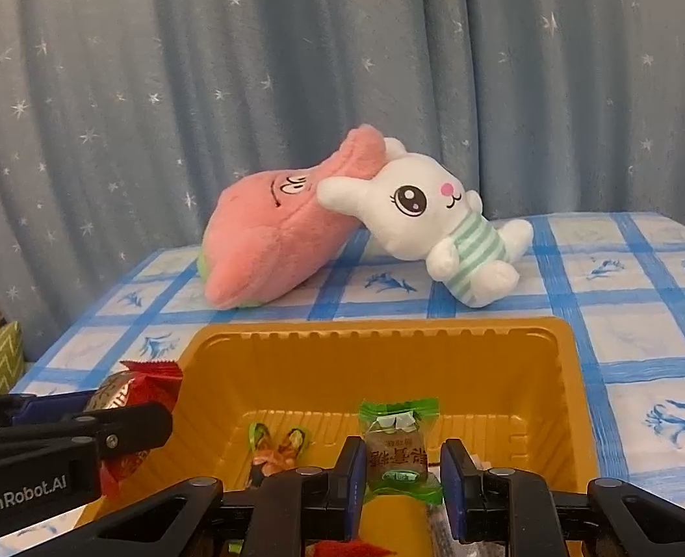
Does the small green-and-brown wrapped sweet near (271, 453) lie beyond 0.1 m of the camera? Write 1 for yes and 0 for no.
1

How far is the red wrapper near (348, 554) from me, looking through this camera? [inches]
8.8

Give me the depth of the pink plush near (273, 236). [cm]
46.3

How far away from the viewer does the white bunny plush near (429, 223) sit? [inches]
16.0

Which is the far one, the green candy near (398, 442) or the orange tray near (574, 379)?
orange tray

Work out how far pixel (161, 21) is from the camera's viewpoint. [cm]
62.6

